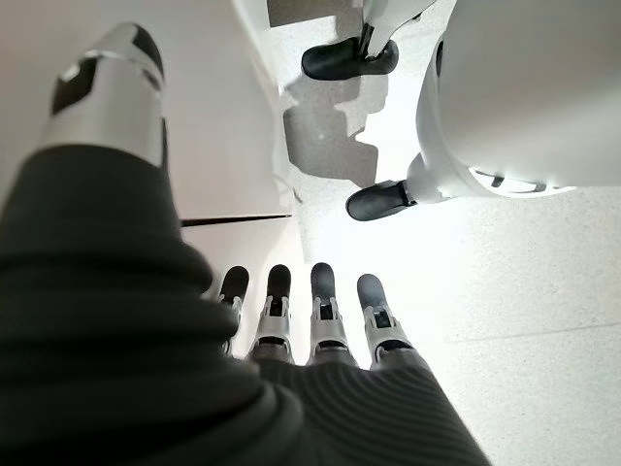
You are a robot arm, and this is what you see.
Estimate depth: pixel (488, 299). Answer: In this image, the depth of pixel (488, 299) is roughly 55.6 cm.
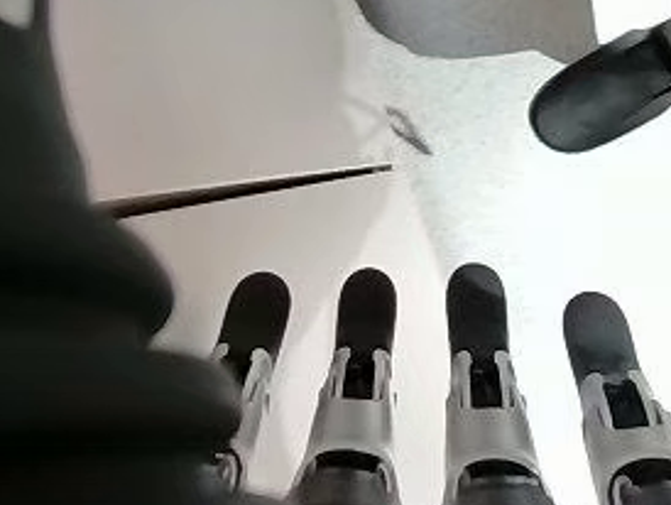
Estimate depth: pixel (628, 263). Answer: In this image, the depth of pixel (628, 263) is roughly 53.2 cm.
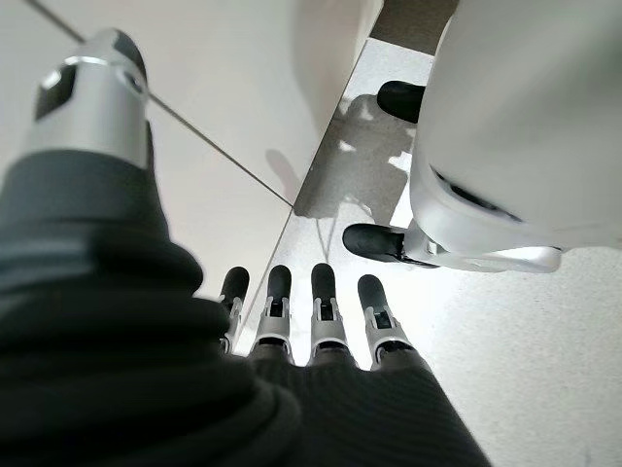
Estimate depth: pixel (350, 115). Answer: In this image, the depth of pixel (350, 115) is roughly 57.3 cm.
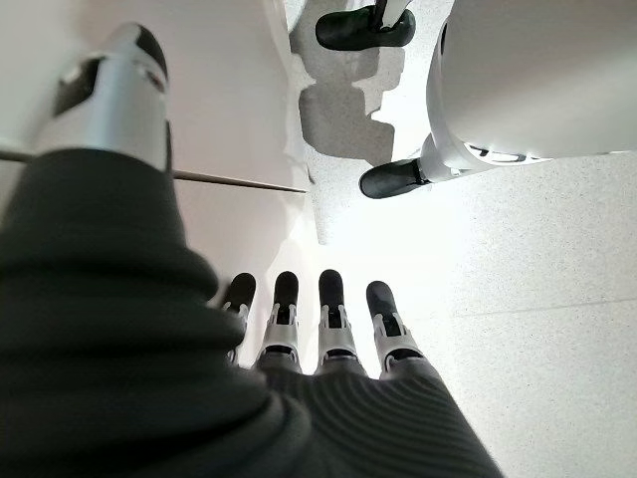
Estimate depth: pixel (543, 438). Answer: In this image, the depth of pixel (543, 438) is roughly 60.4 cm.
